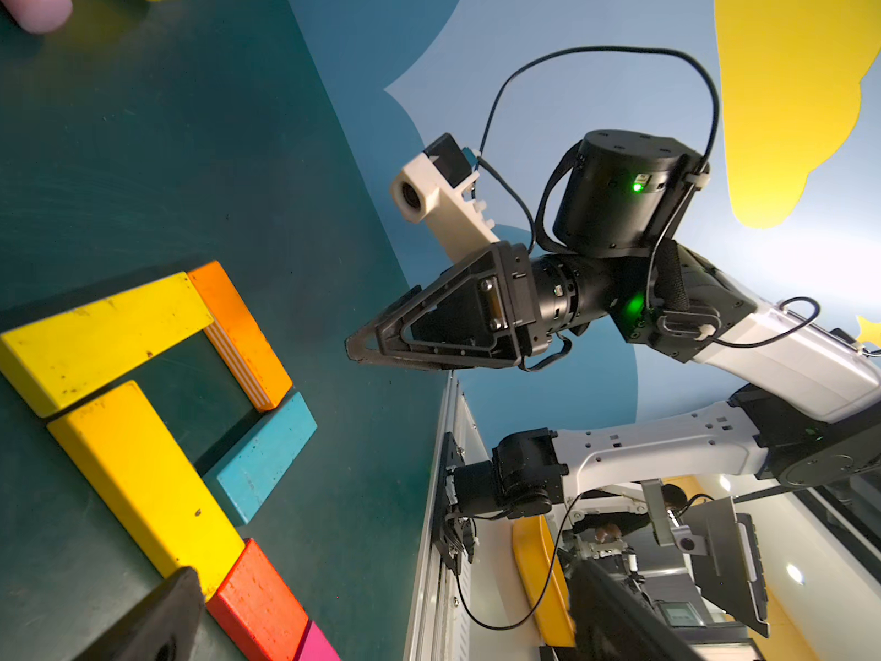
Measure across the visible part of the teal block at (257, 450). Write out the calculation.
Actual size ≈ 3.0 cm
Edge pixels: (244, 436), (282, 475)
Size in pixels = √((282 − 244)² + (475 − 436)²) = 54 px
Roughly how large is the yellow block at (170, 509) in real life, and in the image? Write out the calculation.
Actual size ≈ 8.8 cm
Edge pixels: (89, 403), (223, 577)
Size in pixels = √((223 − 89)² + (577 − 403)²) = 220 px
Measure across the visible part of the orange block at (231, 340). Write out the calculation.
Actual size ≈ 2.7 cm
Edge pixels: (217, 349), (257, 325)
Size in pixels = √((257 − 217)² + (349 − 325)²) = 47 px
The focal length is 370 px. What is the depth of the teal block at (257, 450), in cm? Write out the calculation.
Distance from the camera = focal length × actual size ÷ size in pixels = 370 × 3.0 ÷ 54 = 20.6 cm
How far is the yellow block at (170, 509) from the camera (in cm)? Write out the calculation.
Distance from the camera = focal length × actual size ÷ size in pixels = 370 × 8.8 ÷ 220 = 14.8 cm
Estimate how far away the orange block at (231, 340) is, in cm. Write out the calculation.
Distance from the camera = focal length × actual size ÷ size in pixels = 370 × 2.7 ÷ 47 = 21.3 cm
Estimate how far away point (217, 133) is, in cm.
26.9
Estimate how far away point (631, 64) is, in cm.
48.3
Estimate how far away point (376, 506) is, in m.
0.321
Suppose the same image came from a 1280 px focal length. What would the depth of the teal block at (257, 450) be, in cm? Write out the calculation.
Distance from the camera = focal length × actual size ÷ size in pixels = 1280 × 3.0 ÷ 54 = 71.1 cm
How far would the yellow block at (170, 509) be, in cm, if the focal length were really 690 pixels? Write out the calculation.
Distance from the camera = focal length × actual size ÷ size in pixels = 690 × 8.8 ÷ 220 = 27.6 cm
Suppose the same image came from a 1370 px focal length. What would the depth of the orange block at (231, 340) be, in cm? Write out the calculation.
Distance from the camera = focal length × actual size ÷ size in pixels = 1370 × 2.7 ÷ 47 = 78.7 cm
